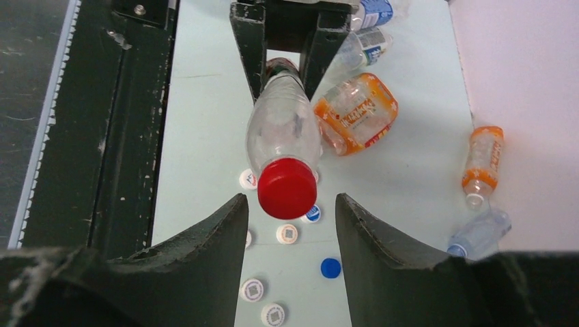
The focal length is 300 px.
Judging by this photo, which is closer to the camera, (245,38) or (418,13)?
(245,38)

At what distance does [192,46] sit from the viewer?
0.454 meters

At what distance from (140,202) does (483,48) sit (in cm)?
85.3

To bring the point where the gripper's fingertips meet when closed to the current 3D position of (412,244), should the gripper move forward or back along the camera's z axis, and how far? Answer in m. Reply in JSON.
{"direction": "back", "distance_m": 0.067}

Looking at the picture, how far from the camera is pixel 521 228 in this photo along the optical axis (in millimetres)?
628

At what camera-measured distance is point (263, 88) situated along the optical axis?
231 millimetres

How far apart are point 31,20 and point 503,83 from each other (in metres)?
0.895

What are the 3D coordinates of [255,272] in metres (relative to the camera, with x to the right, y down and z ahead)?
(-0.051, 0.151, 0.407)

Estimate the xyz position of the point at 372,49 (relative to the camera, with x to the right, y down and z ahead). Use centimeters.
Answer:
(14.8, -21.2, 54.1)

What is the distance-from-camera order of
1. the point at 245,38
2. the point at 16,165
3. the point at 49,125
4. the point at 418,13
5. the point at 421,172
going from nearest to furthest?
the point at 245,38 < the point at 16,165 < the point at 49,125 < the point at 421,172 < the point at 418,13

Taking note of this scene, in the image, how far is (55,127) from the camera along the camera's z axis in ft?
1.131

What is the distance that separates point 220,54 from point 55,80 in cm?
22.1

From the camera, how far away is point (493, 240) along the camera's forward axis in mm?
576

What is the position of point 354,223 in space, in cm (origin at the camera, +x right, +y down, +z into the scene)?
(2.1, 2.0, 10.1)

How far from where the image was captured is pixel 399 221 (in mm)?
547

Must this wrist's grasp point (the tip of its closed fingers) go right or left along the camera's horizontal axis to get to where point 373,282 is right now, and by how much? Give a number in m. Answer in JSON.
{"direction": "right", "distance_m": 0.021}

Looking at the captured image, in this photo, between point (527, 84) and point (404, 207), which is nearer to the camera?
point (404, 207)

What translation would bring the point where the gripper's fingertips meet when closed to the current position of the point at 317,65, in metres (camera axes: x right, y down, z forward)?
(0.020, -0.090, 0.065)

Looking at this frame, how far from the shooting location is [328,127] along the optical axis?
1.578ft

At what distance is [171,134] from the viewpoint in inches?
15.98

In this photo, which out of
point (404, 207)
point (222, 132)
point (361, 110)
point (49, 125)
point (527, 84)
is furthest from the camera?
point (527, 84)

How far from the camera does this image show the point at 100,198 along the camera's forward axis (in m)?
0.347

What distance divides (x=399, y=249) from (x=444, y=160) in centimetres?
64.7

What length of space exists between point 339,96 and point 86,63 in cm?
36.7

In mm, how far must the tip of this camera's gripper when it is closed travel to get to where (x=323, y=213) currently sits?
338

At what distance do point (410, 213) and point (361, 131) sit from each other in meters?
0.194

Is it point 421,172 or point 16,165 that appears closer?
point 16,165
